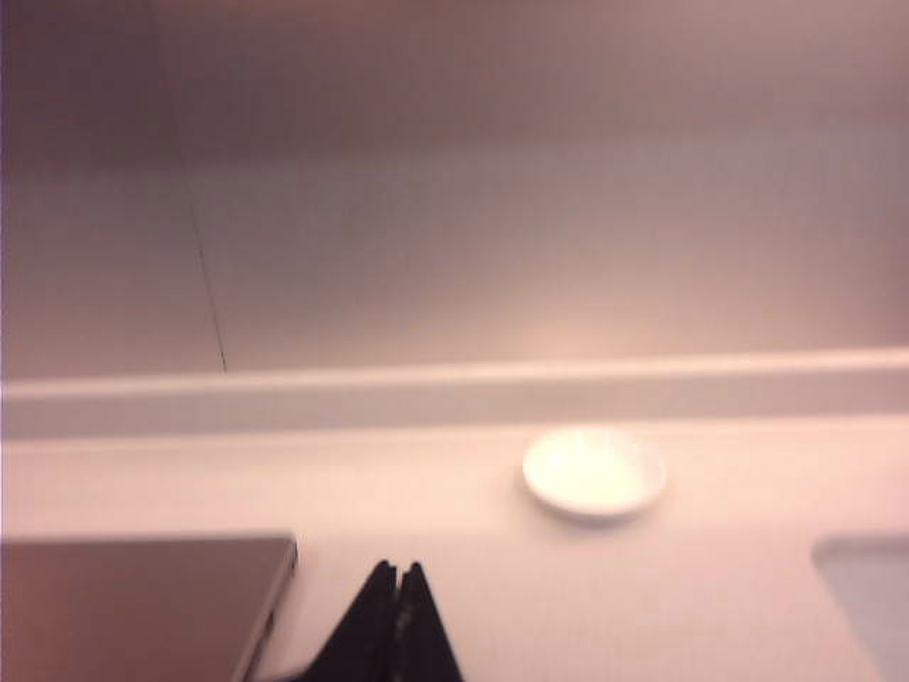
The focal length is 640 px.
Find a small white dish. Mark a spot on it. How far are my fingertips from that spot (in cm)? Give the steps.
Where the fingertips would meet: pixel (402, 590), depth ≈ 9.6 cm
Small white dish: pixel (595, 473), depth ≈ 49.1 cm
Ahead = object depth − fingertip depth = 49.1 − 9.6 = 39.5 cm
Right of the fingertips ≈ 11.0 cm
Down from the fingertips ≈ 6.5 cm
Distance = √(ahead² + right² + down²) = √(39.5² + 11.0² + 6.5²) = 41.5 cm
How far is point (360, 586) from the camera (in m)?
0.403
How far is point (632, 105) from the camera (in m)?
0.482
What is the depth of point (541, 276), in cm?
53.4
